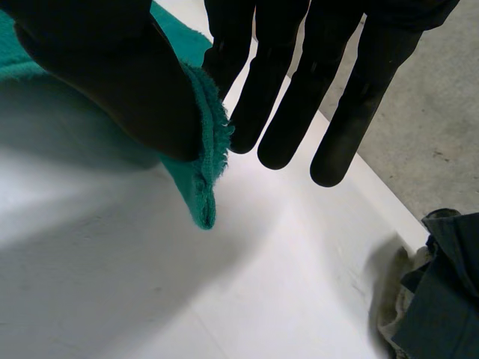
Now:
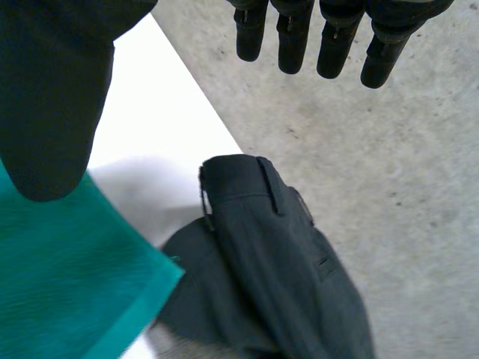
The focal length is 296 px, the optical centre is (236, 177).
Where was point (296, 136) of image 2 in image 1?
[446, 159]
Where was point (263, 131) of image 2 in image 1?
[405, 157]
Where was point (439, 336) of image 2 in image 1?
out of view
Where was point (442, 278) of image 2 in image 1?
out of view
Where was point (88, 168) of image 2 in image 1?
[296, 210]
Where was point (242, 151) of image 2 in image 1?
[381, 180]
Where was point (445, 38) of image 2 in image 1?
out of view
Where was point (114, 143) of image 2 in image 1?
[302, 185]
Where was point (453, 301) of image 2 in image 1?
out of view
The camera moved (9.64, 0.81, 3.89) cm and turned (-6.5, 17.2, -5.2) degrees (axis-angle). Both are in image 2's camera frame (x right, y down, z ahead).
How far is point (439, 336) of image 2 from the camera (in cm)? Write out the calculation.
Same point in image 1: out of view, so can't triangulate
Depth by eye: about 62.2 cm
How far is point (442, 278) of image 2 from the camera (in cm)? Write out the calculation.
Same point in image 1: out of view, so can't triangulate
Depth by eye: about 58.4 cm
